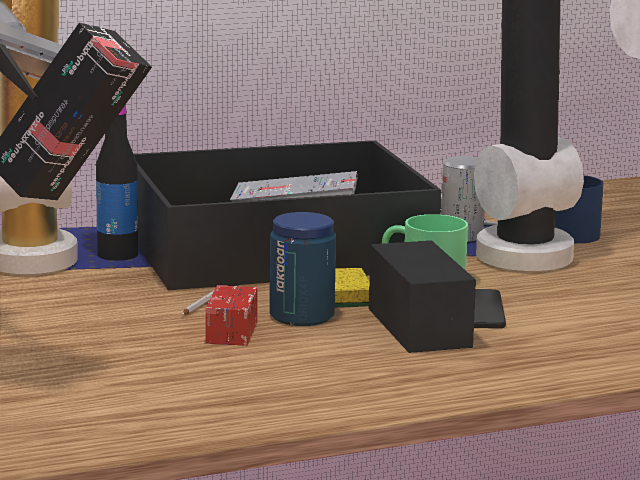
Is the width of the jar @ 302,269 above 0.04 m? yes
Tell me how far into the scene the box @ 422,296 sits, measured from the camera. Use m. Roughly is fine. 2.4 m
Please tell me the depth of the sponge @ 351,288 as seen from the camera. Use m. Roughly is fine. 2.6 m
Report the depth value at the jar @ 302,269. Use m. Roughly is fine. 2.5 m
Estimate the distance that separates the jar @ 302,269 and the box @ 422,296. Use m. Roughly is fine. 0.2 m
